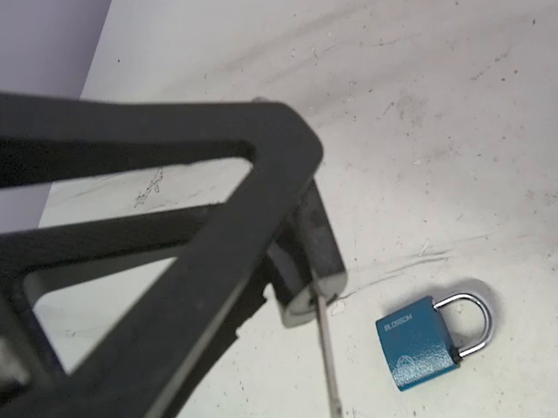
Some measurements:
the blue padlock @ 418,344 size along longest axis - 6 centimetres
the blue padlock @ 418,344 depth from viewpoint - 23 centimetres
